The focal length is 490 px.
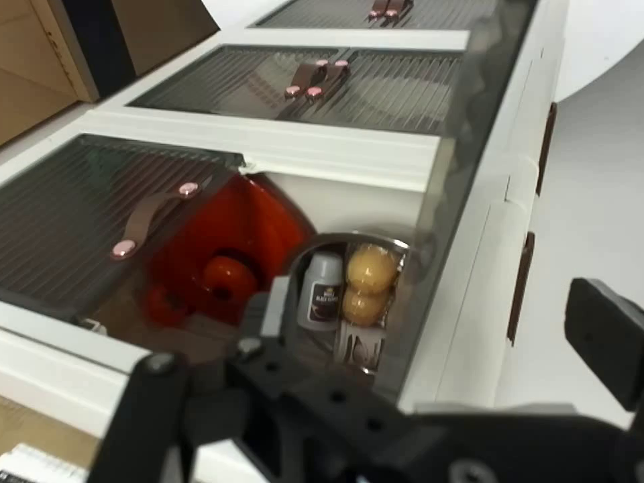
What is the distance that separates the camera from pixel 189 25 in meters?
1.644

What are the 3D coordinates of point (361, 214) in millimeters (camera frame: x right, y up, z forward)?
(36, 25, 450)

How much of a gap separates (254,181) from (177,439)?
373 millimetres

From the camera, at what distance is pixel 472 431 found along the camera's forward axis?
0.091 m

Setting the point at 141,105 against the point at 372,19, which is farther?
the point at 372,19

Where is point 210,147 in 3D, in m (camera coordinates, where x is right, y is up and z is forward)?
(-0.097, 0.082, 0.433)

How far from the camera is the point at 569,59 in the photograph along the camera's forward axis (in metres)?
0.813

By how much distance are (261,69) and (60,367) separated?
433mm

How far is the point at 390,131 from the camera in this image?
0.428 metres

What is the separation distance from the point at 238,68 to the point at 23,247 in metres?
0.344

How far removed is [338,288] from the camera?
18.02 inches

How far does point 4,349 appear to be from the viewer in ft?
0.923

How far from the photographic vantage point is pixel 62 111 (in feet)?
4.090

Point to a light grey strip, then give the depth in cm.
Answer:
(274, 308), 13.6 cm

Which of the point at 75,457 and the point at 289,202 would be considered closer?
the point at 75,457

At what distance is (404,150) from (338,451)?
0.335 metres

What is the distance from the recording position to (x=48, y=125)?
1210 millimetres

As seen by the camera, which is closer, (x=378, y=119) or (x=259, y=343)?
(x=259, y=343)
